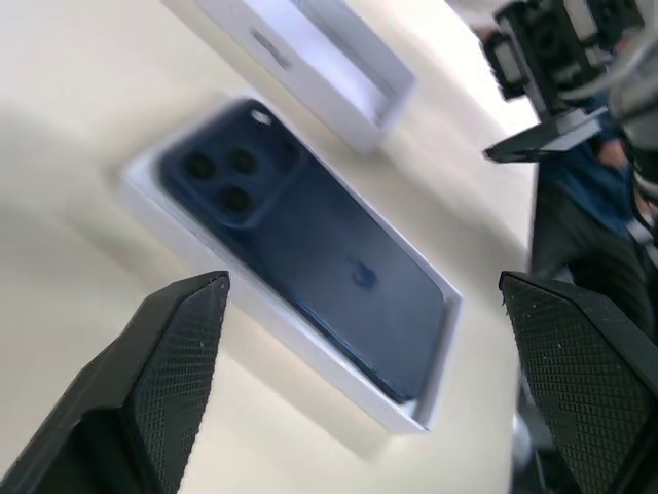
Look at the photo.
(1) To get the white box at pixel [145, 198] more centred, should the arm rotate the camera a bit right?
Solution: no
(2) Of the two sideways gaps around the white box at pixel [145, 198], is the gap to the left border the larger one?
Solution: no
